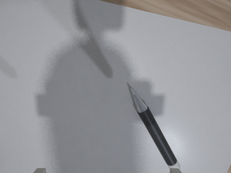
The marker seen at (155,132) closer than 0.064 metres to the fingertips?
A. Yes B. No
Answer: B. No
